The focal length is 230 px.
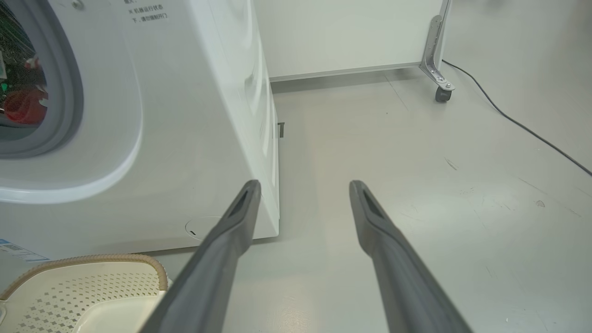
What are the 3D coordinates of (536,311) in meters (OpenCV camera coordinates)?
(0.394, 0.212, 0.341)

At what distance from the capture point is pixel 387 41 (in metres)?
0.742

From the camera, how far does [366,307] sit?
0.381 metres

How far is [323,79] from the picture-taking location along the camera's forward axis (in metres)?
0.934

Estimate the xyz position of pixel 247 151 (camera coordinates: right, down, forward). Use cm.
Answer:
(-6.3, -4.2, 29.8)

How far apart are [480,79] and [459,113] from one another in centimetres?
27.1

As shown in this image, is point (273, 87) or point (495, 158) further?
point (273, 87)

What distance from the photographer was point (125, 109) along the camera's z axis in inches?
9.61

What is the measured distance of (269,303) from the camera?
0.404 m

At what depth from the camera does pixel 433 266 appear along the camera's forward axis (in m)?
0.411

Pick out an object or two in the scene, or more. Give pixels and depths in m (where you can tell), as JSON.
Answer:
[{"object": "black cable", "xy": [532, 132]}, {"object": "caster wheel", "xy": [442, 94], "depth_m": 0.719}]

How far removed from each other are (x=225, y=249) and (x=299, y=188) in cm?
50.1

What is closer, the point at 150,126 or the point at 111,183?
the point at 150,126

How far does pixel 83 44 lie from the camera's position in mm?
195

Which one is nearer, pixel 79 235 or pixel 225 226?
pixel 225 226

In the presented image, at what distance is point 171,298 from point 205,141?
0.236 meters

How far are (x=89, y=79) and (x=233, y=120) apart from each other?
0.146 m

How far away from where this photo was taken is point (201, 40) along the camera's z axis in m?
0.195
